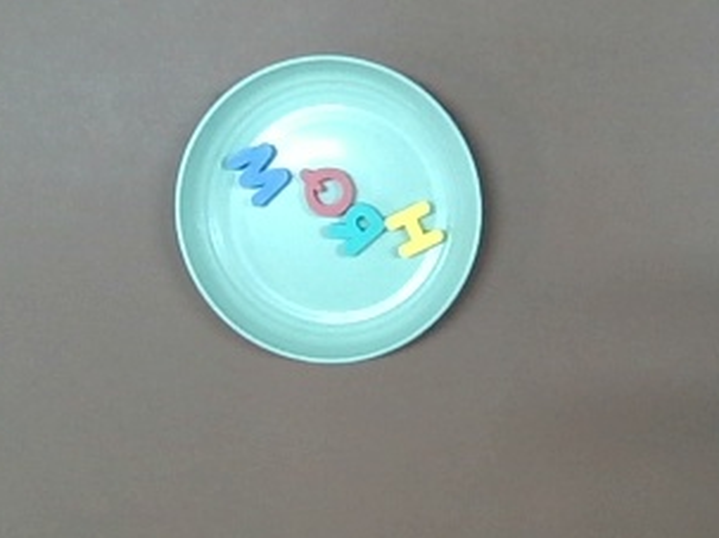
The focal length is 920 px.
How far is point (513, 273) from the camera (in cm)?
62.4
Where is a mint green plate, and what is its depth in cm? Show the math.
Pixel: (271, 269)
Opposite edges: (176, 209), (480, 209)
Size in pixels = 480 - 176 = 304 px
True size ≈ 19.9 cm
Depth = focal length · true size / size in pixels = 920 · 19.9 / 304 = 60.2 cm
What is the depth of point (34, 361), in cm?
64.0
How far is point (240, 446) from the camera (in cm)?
64.5
